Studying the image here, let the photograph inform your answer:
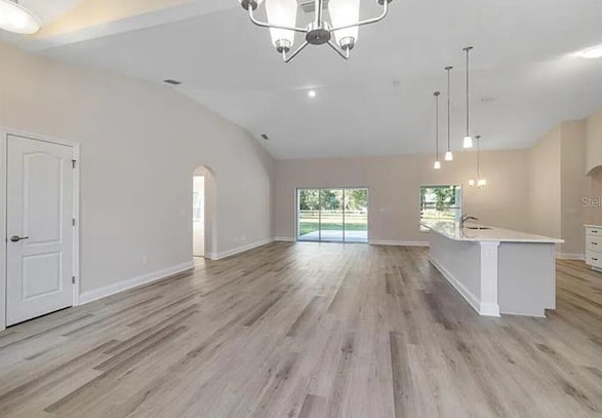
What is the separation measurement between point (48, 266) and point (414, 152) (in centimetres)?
875

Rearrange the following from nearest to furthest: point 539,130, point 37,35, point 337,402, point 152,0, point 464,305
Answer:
1. point 337,402
2. point 152,0
3. point 37,35
4. point 464,305
5. point 539,130

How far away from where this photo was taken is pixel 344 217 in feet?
33.3

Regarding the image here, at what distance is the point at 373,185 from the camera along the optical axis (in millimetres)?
9590

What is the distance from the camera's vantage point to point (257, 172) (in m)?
9.19

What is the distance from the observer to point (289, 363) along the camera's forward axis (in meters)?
2.53

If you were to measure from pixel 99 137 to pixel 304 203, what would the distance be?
6996mm

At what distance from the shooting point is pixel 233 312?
3702 mm

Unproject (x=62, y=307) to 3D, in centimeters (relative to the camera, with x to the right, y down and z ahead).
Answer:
(-294, 121, 387)

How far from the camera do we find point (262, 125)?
8.01 m

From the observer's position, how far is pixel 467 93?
5.53 meters

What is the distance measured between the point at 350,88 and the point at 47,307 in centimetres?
580

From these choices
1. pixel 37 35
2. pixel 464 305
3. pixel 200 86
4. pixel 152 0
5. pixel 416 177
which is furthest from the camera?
pixel 416 177

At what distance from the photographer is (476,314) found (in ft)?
11.6

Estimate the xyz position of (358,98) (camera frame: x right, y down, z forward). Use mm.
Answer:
(1229, -2357, 6335)

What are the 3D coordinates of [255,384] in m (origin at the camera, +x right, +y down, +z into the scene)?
(-0.32, 1.27, 2.25)

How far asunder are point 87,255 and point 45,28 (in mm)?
2677

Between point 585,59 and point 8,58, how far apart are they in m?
7.51

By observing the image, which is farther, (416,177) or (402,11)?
(416,177)

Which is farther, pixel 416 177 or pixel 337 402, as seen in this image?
pixel 416 177

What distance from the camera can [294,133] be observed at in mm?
8358

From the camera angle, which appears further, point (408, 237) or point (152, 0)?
point (408, 237)

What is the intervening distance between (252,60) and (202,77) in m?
1.01
